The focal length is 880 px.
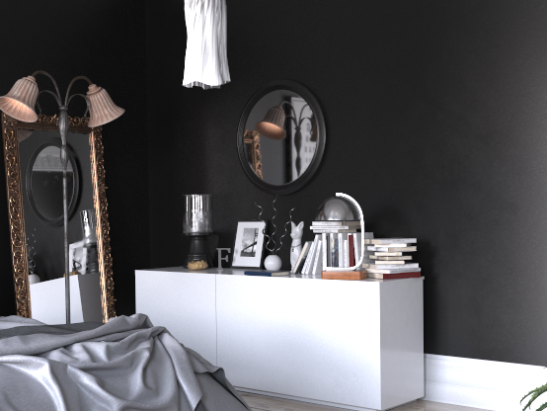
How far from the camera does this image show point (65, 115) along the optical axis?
6540 mm

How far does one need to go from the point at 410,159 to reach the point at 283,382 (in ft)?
6.02

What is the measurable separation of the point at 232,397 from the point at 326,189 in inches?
95.7

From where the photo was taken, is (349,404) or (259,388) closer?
(349,404)

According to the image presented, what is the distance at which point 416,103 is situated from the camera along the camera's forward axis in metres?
6.29

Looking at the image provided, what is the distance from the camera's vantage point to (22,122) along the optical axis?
6994 mm

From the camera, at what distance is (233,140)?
741 cm

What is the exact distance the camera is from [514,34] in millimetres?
5823

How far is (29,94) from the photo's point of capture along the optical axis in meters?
6.21

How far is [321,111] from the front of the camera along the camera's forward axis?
22.3 feet

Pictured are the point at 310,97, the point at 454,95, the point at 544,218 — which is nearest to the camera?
the point at 544,218

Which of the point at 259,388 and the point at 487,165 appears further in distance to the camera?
the point at 259,388

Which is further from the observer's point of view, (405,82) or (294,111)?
(294,111)

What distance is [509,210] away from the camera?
19.2 feet

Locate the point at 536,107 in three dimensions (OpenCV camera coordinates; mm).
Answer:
(1688, -629, 5732)

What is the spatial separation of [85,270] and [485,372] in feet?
11.1

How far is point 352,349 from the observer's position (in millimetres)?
5851

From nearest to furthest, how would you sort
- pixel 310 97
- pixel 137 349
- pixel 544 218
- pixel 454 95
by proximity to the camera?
pixel 137 349
pixel 544 218
pixel 454 95
pixel 310 97

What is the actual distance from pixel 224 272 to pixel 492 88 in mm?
2437

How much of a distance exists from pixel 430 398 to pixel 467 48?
243 cm

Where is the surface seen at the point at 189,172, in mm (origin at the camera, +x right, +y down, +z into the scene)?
(-751, -293, 7759)

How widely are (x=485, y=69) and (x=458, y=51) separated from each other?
24cm

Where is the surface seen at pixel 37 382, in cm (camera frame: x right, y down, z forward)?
(-110, 83, 401)
